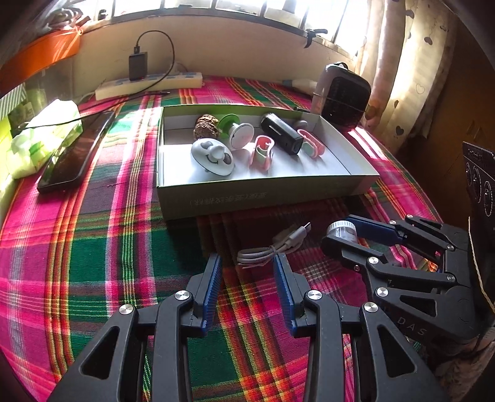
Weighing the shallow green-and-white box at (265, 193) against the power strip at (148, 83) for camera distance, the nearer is the shallow green-and-white box.
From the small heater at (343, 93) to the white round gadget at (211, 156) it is 0.30 meters.
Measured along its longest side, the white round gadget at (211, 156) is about 0.05 meters.
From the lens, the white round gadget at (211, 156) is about 0.16 meters away.
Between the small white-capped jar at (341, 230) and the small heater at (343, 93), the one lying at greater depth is the small heater.
